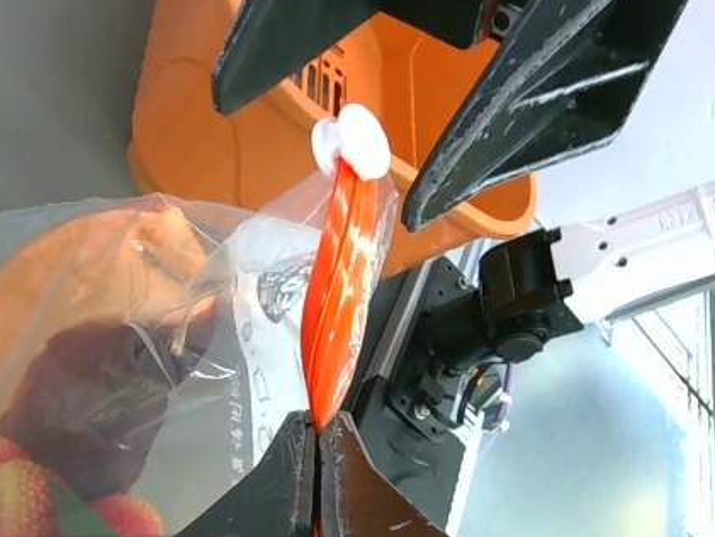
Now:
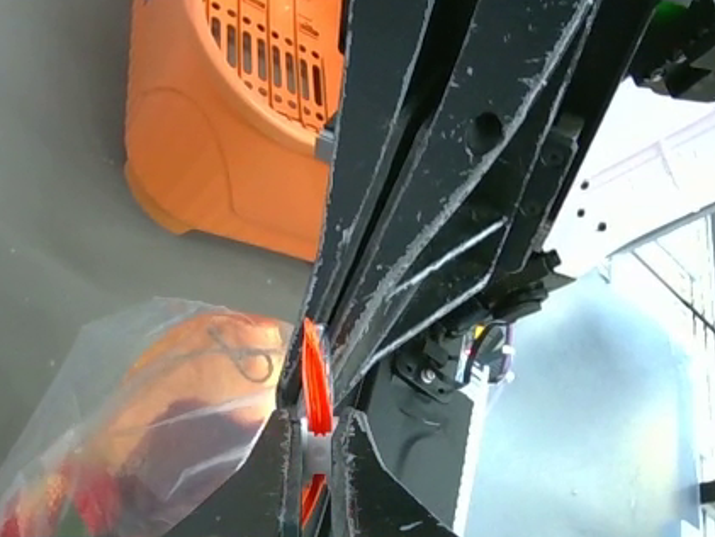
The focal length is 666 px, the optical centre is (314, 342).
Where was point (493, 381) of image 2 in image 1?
[487, 428]
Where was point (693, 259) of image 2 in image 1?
[691, 335]
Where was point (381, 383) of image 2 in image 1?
[372, 411]
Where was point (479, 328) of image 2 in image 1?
[477, 371]
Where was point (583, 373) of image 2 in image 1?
[578, 433]
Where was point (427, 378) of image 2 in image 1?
[420, 413]
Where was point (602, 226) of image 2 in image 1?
[622, 262]
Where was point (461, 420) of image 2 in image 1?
[451, 464]
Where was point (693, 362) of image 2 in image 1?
[687, 439]
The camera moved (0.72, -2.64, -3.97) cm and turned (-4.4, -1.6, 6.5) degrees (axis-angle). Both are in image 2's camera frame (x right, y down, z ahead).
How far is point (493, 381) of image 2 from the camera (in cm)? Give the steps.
In image 1: (487, 428)
Lens distortion: small
Corrected for the turn = (487, 428) rotated by (4.4, 1.6, -6.5) degrees = (512, 356)
Shift in y = 356 − 381 = -25 px
Pixels from centre = 356 − 342 = 14 px
Depth = (focal length × move down − pixels from centre × move ahead) ÷ shift = (666 × (-2.64) − 14 × (-3.97)) ÷ (-25) = (-1758.24 − (-55.58)) ÷ (-25) = -1702.66 ÷ (-25) = 68.1 cm
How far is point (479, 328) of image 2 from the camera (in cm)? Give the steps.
In image 1: (477, 371)
Lens distortion: small
Corrected for the turn = (477, 371) rotated by (4.4, 1.6, -6.5) degrees = (496, 300)
Shift in y = 300 − 328 = -28 px
Pixels from centre = 300 − 342 = -42 px
Depth = (focal length × move down − pixels from centre × move ahead) ÷ shift = (666 × (-2.64) − (-42) × (-3.97)) ÷ (-28) = (-1758.24 − 166.74) ÷ (-28) = -1924.98 ÷ (-28) = 68.7 cm
